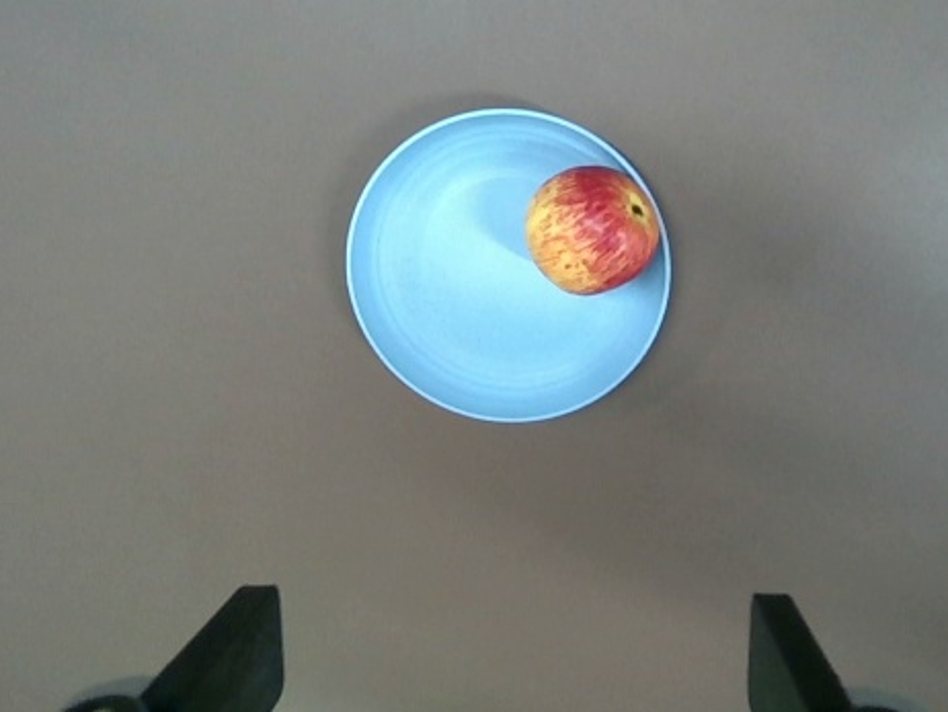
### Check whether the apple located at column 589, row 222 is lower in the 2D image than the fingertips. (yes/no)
No

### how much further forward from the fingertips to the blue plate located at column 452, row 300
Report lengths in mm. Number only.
357

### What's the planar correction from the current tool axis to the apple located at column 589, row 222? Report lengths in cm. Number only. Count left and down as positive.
-2.2, -10.1

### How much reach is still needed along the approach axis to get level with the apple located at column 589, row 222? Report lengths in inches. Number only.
10.7

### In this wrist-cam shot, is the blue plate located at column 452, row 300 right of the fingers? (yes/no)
No

